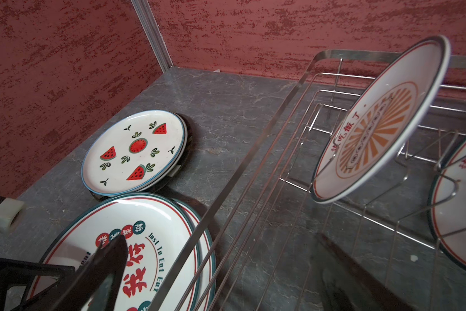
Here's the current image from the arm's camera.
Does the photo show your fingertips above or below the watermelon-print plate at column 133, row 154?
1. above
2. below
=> 2
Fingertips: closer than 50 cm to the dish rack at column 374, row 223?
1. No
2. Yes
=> 2
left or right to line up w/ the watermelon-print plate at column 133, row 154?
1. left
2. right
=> 1
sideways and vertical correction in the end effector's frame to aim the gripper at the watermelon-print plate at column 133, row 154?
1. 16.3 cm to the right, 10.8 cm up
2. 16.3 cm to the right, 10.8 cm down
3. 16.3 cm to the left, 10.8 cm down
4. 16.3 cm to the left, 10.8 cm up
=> 3
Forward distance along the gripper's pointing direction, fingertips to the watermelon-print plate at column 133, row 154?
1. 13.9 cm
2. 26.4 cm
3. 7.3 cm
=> 2
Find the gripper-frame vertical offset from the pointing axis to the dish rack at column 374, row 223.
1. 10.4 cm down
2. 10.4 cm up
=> 1
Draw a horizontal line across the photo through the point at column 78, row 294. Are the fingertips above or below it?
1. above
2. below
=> 1
